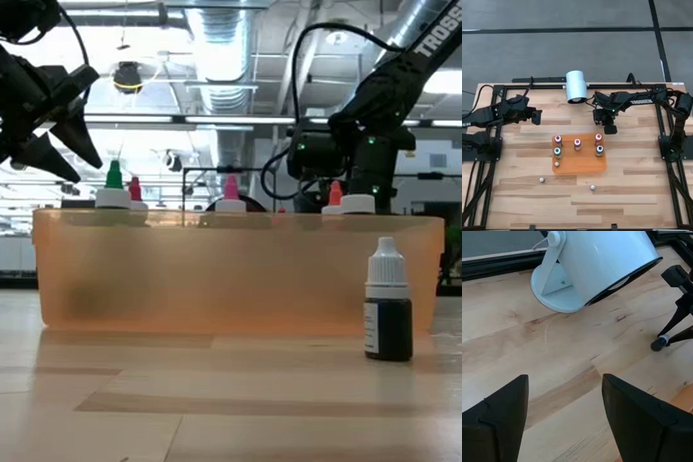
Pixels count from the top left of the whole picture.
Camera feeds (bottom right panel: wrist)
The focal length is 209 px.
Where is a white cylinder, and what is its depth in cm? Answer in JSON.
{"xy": [599, 263], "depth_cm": 23.1}
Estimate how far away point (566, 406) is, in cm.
27.0
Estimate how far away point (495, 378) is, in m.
0.256
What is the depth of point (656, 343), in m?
0.367
